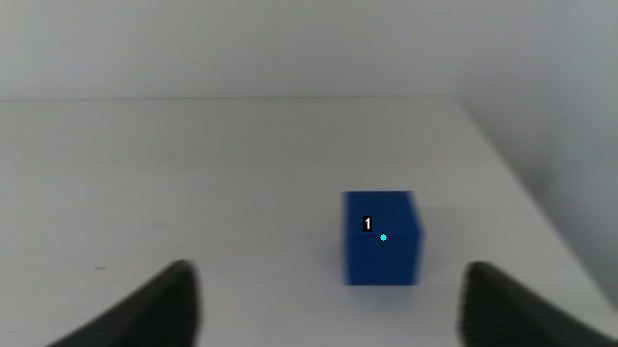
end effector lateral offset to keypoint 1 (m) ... right: 0.045
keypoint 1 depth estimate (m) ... 0.295
